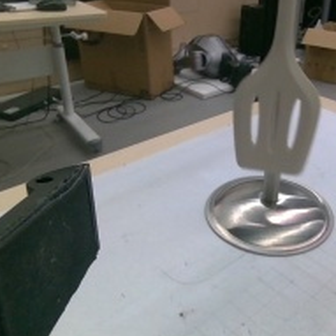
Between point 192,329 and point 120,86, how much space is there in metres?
2.280

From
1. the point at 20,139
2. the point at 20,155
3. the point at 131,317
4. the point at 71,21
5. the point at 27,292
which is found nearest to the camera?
the point at 27,292

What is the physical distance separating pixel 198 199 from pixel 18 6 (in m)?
1.397

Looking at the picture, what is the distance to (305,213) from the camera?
16.56 inches

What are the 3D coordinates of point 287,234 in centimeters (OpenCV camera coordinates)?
(12.7, 7.1, 39.1)

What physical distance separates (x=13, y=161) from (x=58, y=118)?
44.4cm

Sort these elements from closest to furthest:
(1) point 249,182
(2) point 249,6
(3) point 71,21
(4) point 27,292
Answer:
1. (4) point 27,292
2. (1) point 249,182
3. (3) point 71,21
4. (2) point 249,6

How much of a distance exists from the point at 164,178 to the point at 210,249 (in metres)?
0.144

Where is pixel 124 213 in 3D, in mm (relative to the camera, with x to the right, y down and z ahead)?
(-47, 52, 448)

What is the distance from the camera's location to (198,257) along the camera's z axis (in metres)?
0.379

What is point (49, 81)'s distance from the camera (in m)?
2.466

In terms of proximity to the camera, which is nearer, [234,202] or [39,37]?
[234,202]

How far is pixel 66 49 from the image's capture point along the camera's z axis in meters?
2.542

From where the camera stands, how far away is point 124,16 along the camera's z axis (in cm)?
216.8

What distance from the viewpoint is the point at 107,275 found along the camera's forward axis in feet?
1.209

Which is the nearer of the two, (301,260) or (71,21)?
(301,260)

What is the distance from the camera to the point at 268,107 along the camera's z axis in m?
0.349

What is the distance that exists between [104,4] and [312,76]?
1.550 meters

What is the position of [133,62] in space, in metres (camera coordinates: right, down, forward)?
(-0.200, -0.631, 2.326)

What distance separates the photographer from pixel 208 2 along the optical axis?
3.019m

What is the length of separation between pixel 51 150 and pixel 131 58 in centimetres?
78.5

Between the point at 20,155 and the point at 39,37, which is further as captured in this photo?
the point at 39,37

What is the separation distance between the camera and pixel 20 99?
91.82 inches
